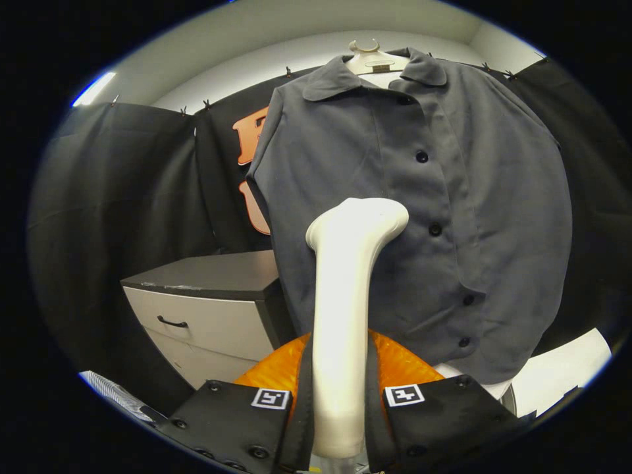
Q: Find the depth of the grey button-up shirt seen at (438, 197).
A: 20.7 cm
Q: What is the distance between the camera and point (434, 243)?
A: 21.7 cm
Q: Please determine how far apart the white garment steamer seen at (342, 316) and the grey button-up shirt seen at (438, 197) are.
A: 18.5 cm
Q: Which object lies further away from the lens, point (253, 307) or point (401, 177)?
A: Point (253, 307)
Q: How far off is the white garment steamer seen at (342, 316) from whoever took this picture?
A: 10.7 cm
Q: Depth of point (368, 166) from the viewer?
A: 23.6 cm
Q: From where this photo was taken, how far away is point (467, 212)?
A: 20.0 cm
